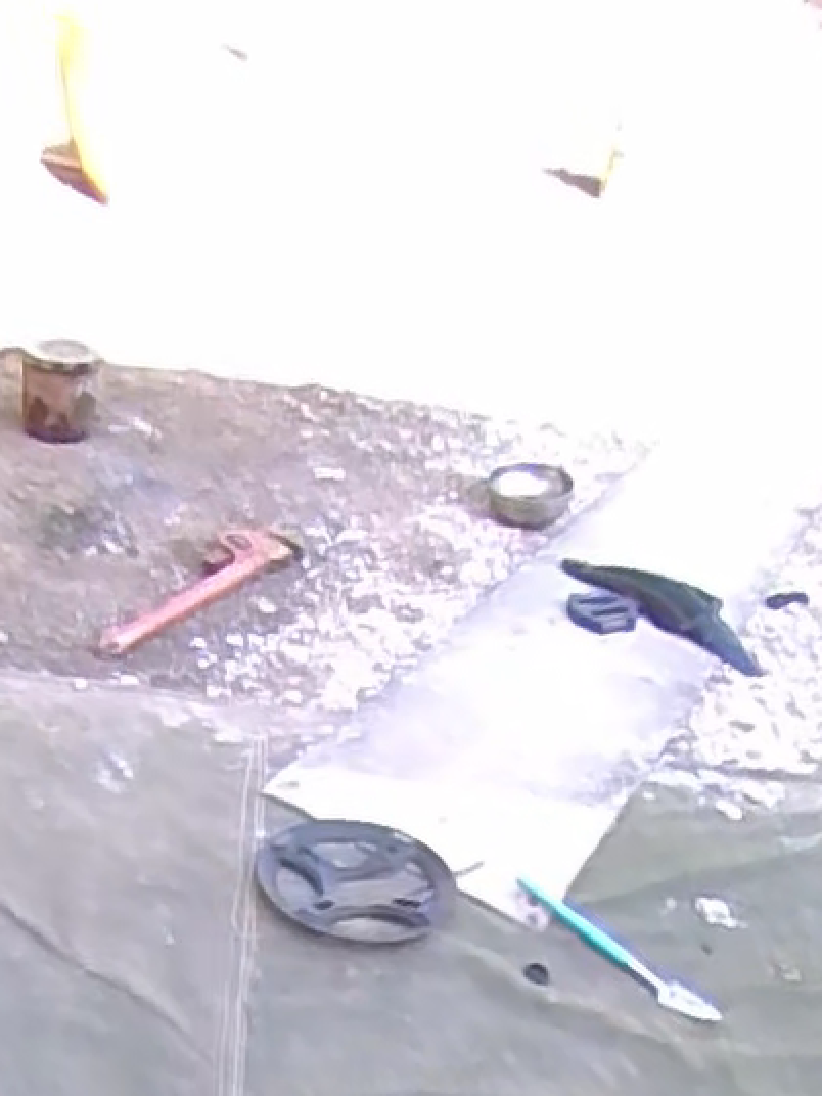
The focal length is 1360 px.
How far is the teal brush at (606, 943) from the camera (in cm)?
115.6
